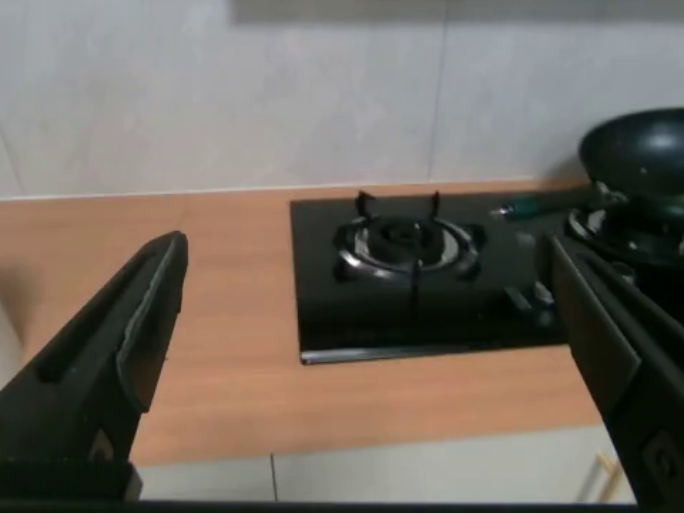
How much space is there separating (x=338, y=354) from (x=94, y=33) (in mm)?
656

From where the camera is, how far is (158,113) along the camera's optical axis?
81.9cm

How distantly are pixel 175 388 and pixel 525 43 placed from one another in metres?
0.820

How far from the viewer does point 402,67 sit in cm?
84.0

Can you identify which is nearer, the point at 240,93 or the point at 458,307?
the point at 458,307

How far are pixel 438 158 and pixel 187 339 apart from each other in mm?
658

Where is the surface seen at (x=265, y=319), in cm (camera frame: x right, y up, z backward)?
(-8.9, -7.3, -53.5)

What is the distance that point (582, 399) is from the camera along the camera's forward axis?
464mm

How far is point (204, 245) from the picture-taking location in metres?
0.662

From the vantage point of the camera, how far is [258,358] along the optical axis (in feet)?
1.590

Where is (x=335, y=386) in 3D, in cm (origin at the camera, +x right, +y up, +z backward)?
(-0.7, -13.0, -46.1)

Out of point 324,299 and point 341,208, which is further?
point 341,208

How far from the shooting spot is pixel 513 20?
0.820m

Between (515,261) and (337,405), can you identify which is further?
(515,261)

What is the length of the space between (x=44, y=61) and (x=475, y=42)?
73.8 centimetres

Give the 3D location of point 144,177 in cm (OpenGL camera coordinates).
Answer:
(-38.3, 15.3, -88.3)

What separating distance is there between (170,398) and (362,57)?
2.134 ft

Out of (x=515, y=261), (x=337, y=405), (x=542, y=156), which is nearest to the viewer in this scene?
(x=337, y=405)

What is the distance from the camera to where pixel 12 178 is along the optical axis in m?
0.847

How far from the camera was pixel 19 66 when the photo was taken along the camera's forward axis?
2.444ft

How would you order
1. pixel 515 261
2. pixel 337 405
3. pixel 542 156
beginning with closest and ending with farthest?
pixel 337 405, pixel 515 261, pixel 542 156

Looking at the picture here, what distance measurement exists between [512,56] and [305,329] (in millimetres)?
665

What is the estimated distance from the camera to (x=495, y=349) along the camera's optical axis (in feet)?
1.684
